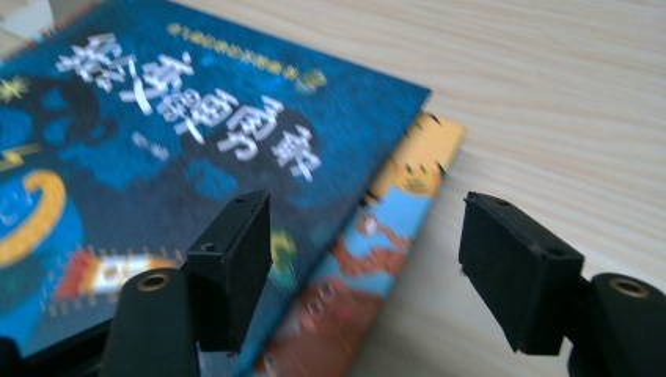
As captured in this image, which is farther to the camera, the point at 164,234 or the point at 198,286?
the point at 164,234

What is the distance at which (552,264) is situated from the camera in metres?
0.062

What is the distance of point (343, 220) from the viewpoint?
0.435 feet

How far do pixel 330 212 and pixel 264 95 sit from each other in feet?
0.219

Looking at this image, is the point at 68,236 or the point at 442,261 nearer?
the point at 68,236

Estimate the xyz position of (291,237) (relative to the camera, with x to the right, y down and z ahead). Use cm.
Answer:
(-1.6, 1.9, 13.0)

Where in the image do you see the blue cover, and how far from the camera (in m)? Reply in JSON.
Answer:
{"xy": [157, 134], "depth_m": 0.143}

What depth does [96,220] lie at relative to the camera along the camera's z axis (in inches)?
4.48

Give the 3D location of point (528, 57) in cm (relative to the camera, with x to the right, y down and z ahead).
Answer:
(12.3, -8.2, 21.3)

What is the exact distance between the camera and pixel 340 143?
0.146 m

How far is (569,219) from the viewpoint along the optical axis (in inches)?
6.17

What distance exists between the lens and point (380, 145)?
15.0 centimetres

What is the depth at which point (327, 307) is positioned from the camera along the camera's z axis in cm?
11.8

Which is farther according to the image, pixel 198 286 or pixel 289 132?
pixel 289 132

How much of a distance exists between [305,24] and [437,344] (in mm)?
229

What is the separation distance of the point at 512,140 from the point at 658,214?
0.228ft

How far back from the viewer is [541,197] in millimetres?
164

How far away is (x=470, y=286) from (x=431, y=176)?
0.167 feet
